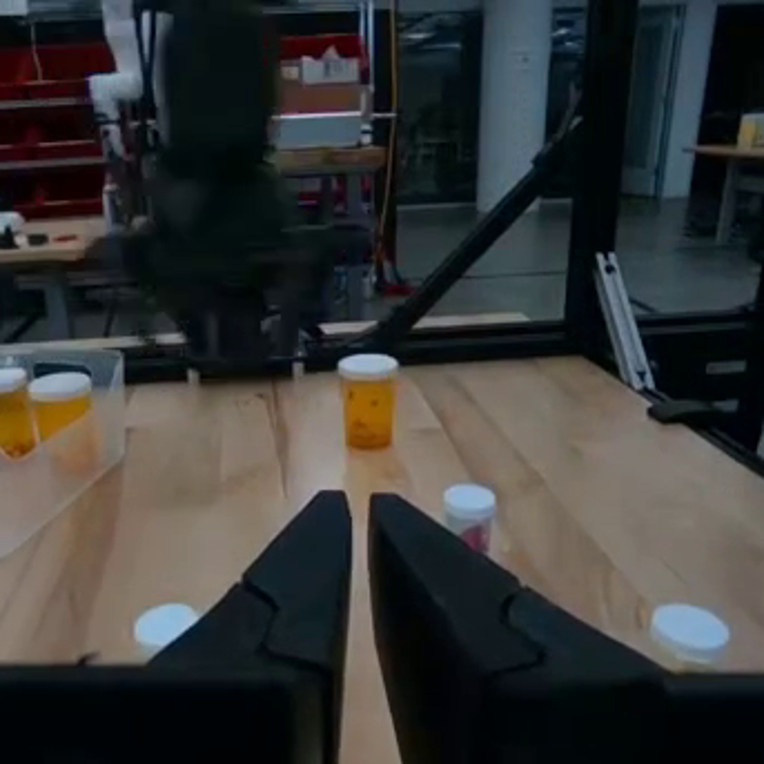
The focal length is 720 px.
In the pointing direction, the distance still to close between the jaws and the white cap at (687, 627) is 13.3 cm.
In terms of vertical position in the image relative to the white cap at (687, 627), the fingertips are further up.
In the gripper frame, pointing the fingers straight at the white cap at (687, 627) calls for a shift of 13.6 cm to the right and 11.7 cm down.
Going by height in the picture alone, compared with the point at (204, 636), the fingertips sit higher.
